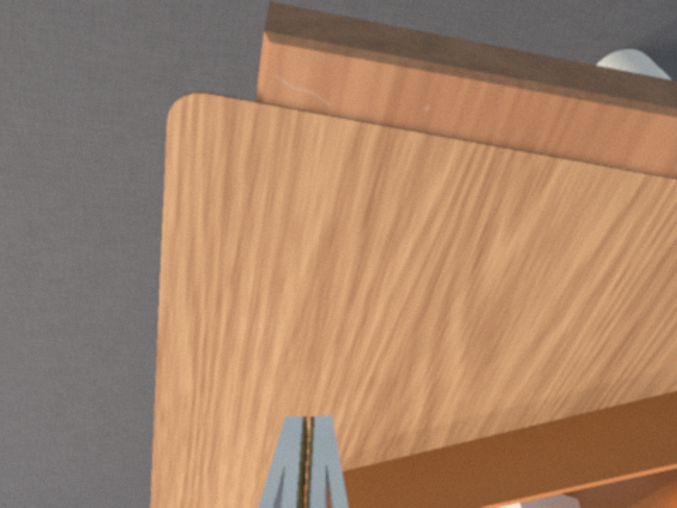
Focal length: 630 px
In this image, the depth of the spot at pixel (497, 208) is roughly 202 millimetres.
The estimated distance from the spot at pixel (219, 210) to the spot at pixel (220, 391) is 89 millimetres.
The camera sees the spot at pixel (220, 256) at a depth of 212 millimetres.
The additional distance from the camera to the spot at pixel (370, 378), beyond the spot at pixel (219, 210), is 53 millimetres.
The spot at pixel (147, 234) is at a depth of 996 millimetres.
